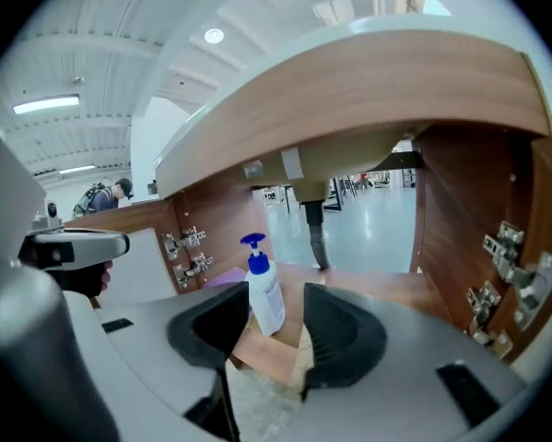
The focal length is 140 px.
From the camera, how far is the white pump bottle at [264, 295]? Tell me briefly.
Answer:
The white pump bottle at [264, 295] is at a depth of 18.3 centimetres.
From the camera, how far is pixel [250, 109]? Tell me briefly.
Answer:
Pixel [250, 109] is at a depth of 9.8 centimetres.
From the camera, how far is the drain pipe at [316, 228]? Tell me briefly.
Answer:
The drain pipe at [316, 228] is at a depth of 28.8 centimetres.
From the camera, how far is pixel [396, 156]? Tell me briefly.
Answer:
Pixel [396, 156] is at a depth of 27.5 centimetres.
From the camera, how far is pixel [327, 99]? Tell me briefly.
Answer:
Pixel [327, 99] is at a depth of 6.9 centimetres.
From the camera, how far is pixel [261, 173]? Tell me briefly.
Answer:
Pixel [261, 173] is at a depth of 22.6 centimetres.
